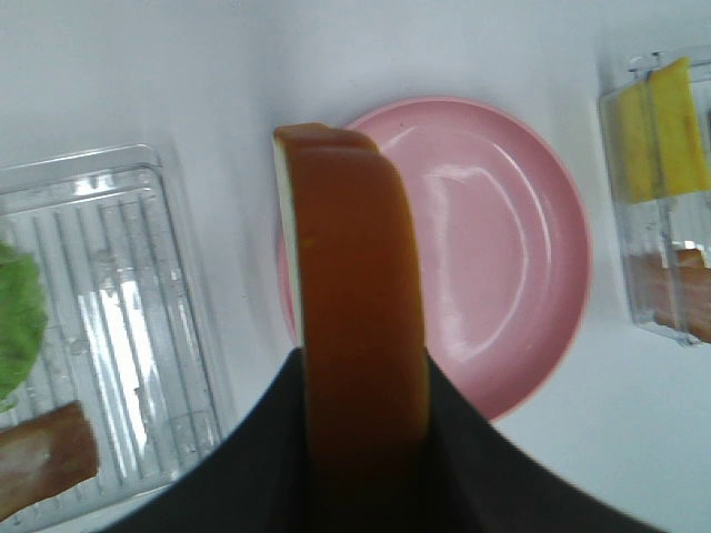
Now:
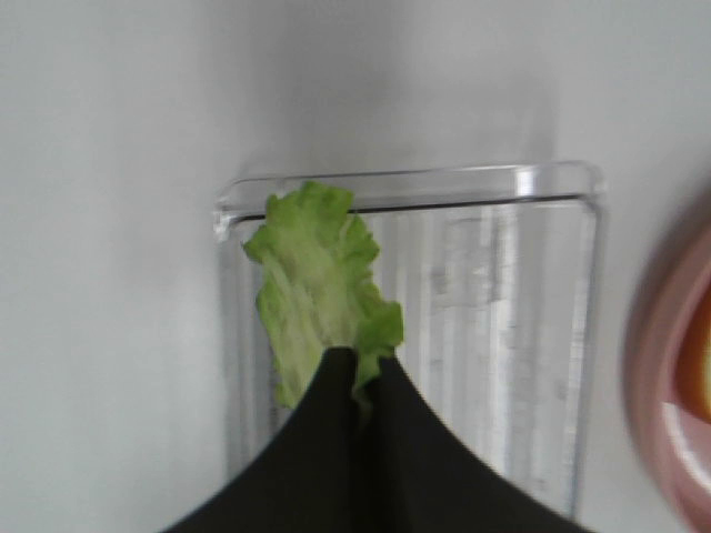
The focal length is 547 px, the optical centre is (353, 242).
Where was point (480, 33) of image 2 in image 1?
[85, 72]
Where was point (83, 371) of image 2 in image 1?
out of view
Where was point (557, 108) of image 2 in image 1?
[164, 116]
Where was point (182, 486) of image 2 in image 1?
out of view
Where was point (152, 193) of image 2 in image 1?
out of view
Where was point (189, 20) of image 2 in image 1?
out of view
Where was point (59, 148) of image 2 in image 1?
out of view
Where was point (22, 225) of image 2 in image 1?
out of view
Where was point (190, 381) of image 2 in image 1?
out of view
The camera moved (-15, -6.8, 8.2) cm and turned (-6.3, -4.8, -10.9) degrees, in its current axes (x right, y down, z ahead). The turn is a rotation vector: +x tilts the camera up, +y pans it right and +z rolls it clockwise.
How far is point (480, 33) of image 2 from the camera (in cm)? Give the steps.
Same point in image 1: (85, 72)
Lens distortion: small
Corrected for the turn = (85, 72) rotated by (6.3, 4.8, 10.9) degrees = (171, -34)
Shift in x = 171 − 480 = -309 px
Pixels from centre = 171 − 353 = -182 px
Depth = (focal length × move right − pixels from centre × move ahead) ÷ shift = (547 × (-15) − (-182) × 8.2) ÷ (-309) = (-8205 − (-1492.4)) ÷ (-309) = -6712.6 ÷ (-309) = 21.7 cm
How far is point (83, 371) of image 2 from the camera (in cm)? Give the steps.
Same point in image 1: out of view, so can't triangulate
Depth ≈ 22.1 cm
